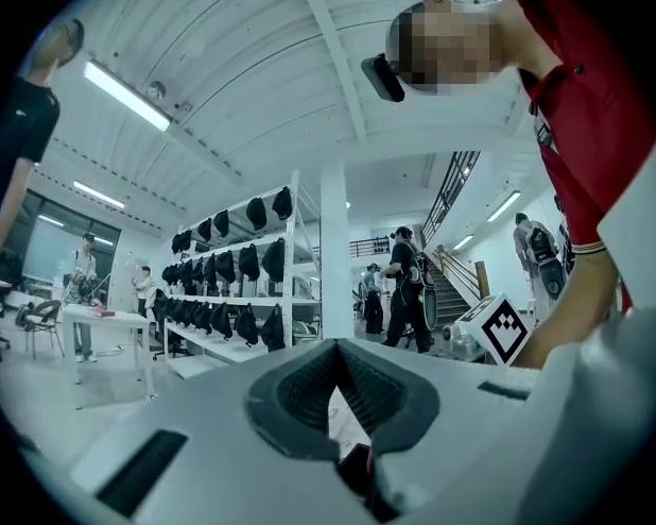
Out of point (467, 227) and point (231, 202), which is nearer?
point (231, 202)

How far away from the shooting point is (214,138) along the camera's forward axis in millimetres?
1500

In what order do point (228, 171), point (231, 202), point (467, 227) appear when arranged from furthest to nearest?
1. point (467, 227)
2. point (231, 202)
3. point (228, 171)

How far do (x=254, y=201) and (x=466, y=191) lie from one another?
419.1 cm

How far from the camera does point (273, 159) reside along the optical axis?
6.619 feet

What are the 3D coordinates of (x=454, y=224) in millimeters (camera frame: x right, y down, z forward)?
(3826, -1140, 4017)

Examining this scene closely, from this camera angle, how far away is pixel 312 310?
213.7 centimetres

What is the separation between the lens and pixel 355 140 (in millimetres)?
1720

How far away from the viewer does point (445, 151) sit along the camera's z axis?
57.21 inches

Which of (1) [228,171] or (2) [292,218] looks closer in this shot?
(2) [292,218]

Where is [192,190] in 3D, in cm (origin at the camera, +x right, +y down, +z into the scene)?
(-251.5, -132.3, 232.2)

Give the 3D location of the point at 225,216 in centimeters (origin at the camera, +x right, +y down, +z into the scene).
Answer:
(-94.3, -42.3, 130.7)

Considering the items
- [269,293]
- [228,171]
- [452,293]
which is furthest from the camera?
[452,293]

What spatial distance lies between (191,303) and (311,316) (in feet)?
4.66

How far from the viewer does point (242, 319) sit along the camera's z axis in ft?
2.98

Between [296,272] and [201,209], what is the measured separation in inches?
130.84

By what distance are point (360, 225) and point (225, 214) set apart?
5024mm

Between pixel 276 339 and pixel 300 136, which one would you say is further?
pixel 300 136

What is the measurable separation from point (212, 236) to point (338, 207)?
1375 mm

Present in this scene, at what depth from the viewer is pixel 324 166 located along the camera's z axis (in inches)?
69.15

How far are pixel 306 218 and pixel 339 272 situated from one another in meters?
0.70

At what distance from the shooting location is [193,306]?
117.9 cm

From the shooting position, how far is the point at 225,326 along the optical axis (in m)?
1.01
